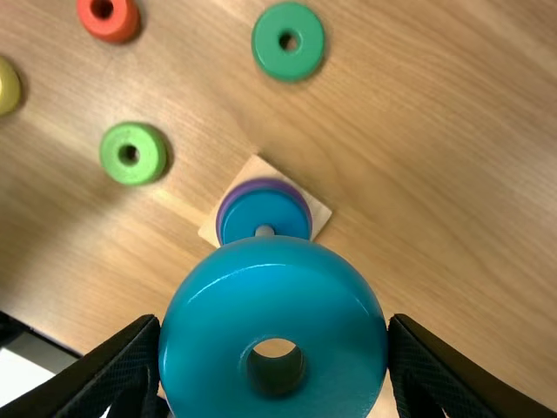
Q1. How far from the spot at (484, 336) is the spot at (51, 152)?
a: 44.4 cm
b: 15.4 cm
c: 26.1 cm
A1. a: 44.4 cm

Q2. How far from the spot at (289, 274) is the spot at (456, 35)?
a: 57.3 cm
b: 29.5 cm
c: 15.2 cm
d: 111.4 cm
A2. b: 29.5 cm

Q3. How far from the spot at (103, 147) is the spot at (240, 384)?
a: 13.2 cm
b: 24.7 cm
A3. b: 24.7 cm

Q4. Which is the more faraway one, the spot at (240, 384) or the spot at (103, 147)?
a: the spot at (103, 147)
b: the spot at (240, 384)
A4. a: the spot at (103, 147)

Q5. Check whether the distance from the camera to the spot at (484, 336) exceeds 20 cm.
a: Yes
b: No
A5. a: Yes

Q6. Say how much deeper the spot at (51, 152) sits than the spot at (289, 274).
a: 21.0 cm
b: 37.3 cm
A6. a: 21.0 cm

